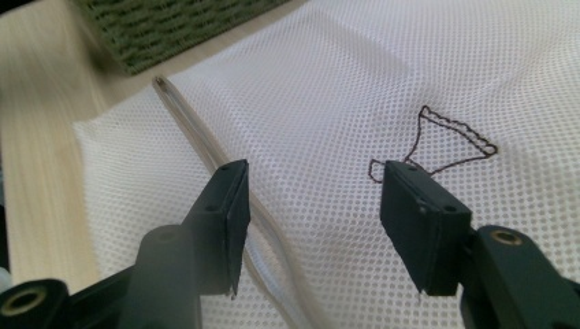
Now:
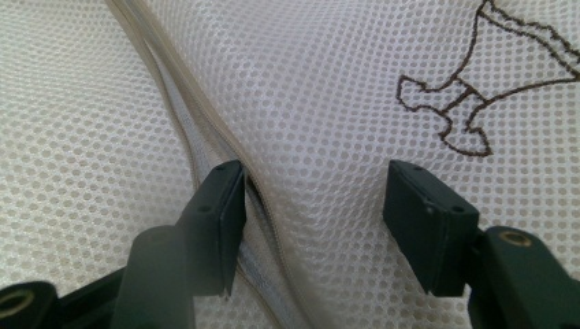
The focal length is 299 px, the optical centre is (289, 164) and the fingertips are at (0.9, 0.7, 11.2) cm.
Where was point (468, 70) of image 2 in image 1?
[416, 153]
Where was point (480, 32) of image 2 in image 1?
[423, 127]
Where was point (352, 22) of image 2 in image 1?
[336, 127]
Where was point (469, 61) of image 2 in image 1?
[417, 147]
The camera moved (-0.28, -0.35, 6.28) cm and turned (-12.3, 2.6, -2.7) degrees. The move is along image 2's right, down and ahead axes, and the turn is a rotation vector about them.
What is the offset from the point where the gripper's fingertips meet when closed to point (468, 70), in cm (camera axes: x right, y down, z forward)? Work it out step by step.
In image 1: (416, 153)
Lens distortion: small
Without the rotation = (416, 153) rotated by (12.3, -2.6, 2.7) degrees = (406, 94)
Parallax in x = 406 - 468 = -62 px
Pixels from centre = 406 - 289 = 117 px
Depth = (focal length × move right - pixels from centre × move ahead) / parallax = (299 × (-0.28) - 117 × 6.28) / (-62) = (-83.72 - 734.76) / (-62) = -818.48 / (-62) = 13.2 cm
Right of the camera = (x - centre x) × depth / focal length = (468 - 289) × 13.2 / 299 = 7.9 cm
Down from the camera = (y - centre y) × depth / focal length = (70 - 164) × 13.2 / 299 = -4.1 cm
From the fingertips = (right, down, depth) - fingertips = (7.9, -4.1, 13.2) - (0.9, 0.7, 11.2) = (7.0, -4.8, 2.0) cm
Between the fingers? no
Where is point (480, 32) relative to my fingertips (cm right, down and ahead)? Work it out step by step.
In image 1: (423, 127)
Lens distortion: small
Without the rotation = (423, 127) rotated by (12.3, -2.6, 2.7) degrees = (416, 67)
Parallax in x = 416 - 480 = -64 px
Pixels from centre = 416 - 289 = 127 px
Depth = (focal length × move right - pixels from centre × move ahead) / parallax = (299 × (-0.28) - 127 × 6.28) / (-64) = (-83.72 - 797.56) / (-64) = -881.28 / (-64) = 13.8 cm
Right of the camera ≈ 9.0 cm
Down from the camera ≈ -6.2 cm
From the fingertips = (right, down, depth) - fingertips = (9.0, -6.2, 13.8) - (0.9, 0.7, 11.2) = (8.1, -6.9, 2.6) cm
Between the fingers? no
